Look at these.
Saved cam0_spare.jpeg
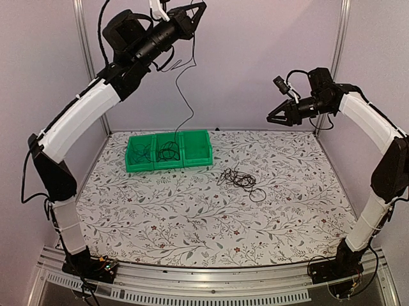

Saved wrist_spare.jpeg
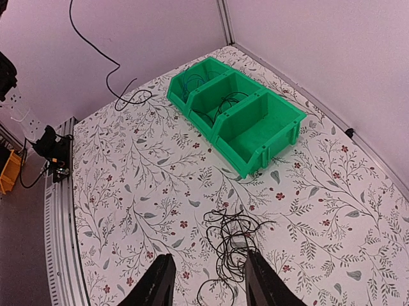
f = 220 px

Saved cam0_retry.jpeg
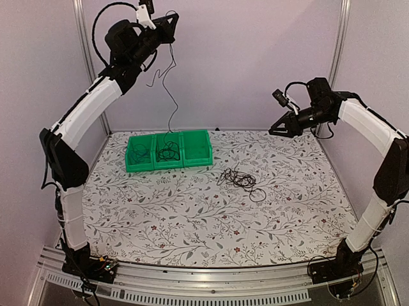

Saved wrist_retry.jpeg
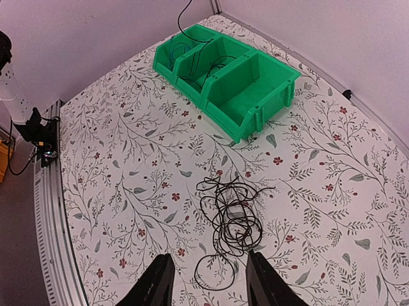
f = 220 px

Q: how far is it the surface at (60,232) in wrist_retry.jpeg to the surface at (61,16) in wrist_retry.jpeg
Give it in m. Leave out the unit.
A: 0.663
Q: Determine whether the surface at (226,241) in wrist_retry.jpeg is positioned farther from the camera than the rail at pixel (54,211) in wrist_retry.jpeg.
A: no
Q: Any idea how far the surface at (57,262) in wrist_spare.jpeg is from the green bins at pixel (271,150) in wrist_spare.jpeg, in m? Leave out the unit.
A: 0.592
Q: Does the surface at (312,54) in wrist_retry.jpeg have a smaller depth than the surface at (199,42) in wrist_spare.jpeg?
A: yes
